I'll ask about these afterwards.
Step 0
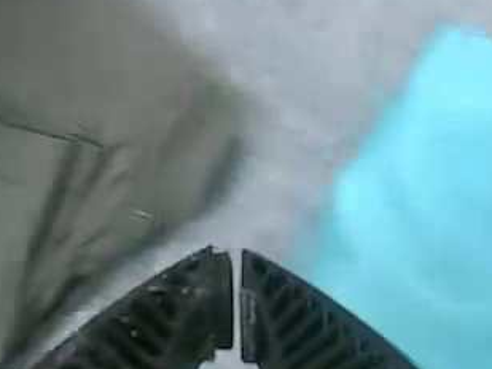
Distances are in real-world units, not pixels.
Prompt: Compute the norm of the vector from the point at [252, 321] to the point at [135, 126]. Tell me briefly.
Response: 6 inches or so.

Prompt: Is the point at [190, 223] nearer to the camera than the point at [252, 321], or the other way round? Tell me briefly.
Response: The point at [252, 321] sits closer.

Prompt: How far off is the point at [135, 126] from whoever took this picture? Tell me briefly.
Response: It's about 11 inches away.

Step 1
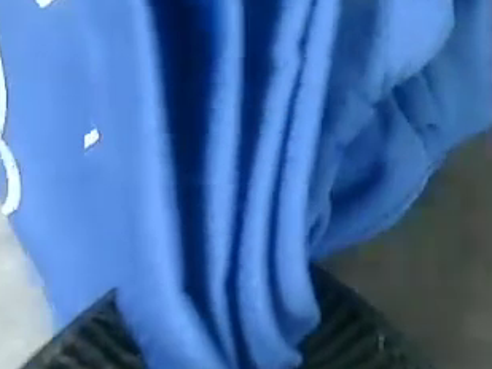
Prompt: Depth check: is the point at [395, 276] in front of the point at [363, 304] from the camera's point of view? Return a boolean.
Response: False

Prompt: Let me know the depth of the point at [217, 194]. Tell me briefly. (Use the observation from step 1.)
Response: It's roughly 4 inches from the lens.

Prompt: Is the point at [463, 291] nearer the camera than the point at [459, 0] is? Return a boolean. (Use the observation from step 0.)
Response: True

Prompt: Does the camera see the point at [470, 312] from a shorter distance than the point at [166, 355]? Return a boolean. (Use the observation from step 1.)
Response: False

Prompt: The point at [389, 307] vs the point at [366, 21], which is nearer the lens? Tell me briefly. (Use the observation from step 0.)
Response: The point at [389, 307] is closer.

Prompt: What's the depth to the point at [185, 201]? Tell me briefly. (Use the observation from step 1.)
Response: I'd say 4 inches.

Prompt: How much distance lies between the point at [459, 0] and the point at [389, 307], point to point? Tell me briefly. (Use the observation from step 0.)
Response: My estimate is 5 inches.

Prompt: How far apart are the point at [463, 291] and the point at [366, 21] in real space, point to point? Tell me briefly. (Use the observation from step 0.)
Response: That's roughly 4 inches.

